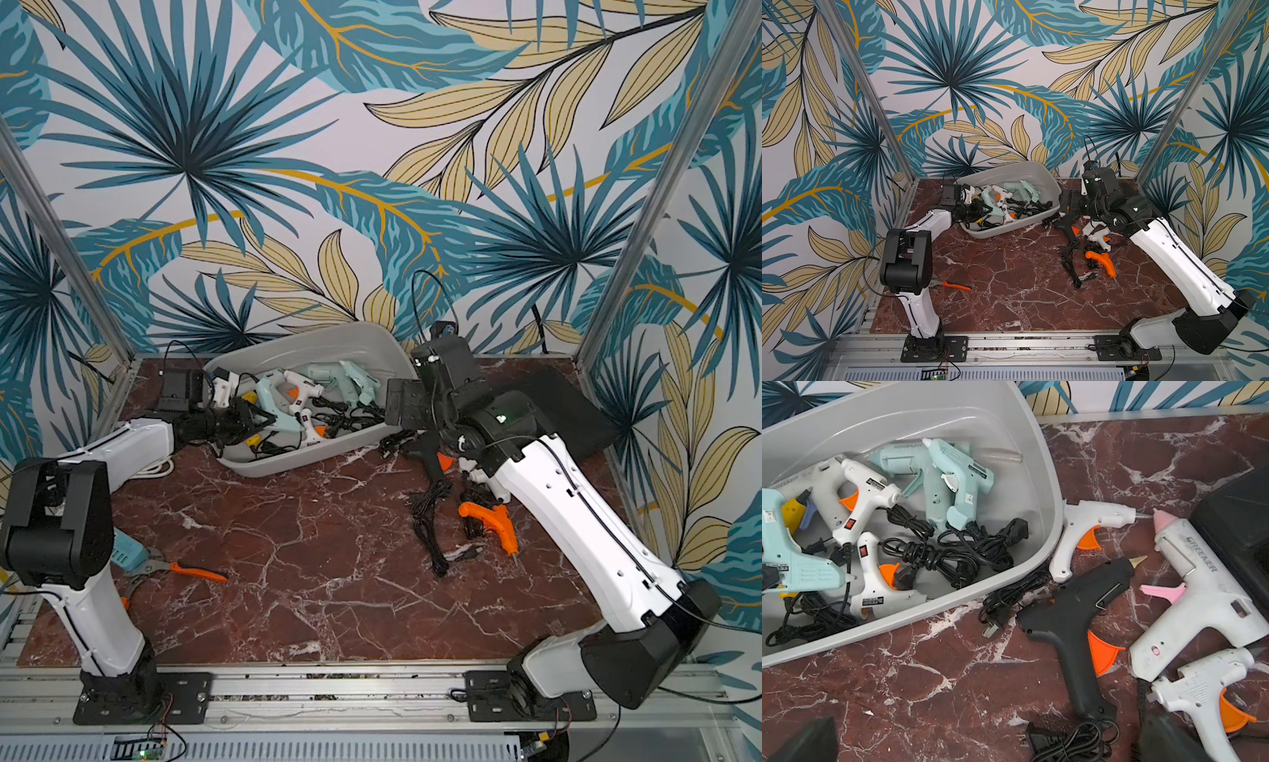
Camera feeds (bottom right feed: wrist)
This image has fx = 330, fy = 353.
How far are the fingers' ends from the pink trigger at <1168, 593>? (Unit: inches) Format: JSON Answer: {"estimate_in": 14.0}
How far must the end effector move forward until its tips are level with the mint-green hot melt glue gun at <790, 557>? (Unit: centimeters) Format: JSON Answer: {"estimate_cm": 26.9}
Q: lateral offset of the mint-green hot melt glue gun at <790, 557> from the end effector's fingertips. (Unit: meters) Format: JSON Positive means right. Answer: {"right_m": -0.225}
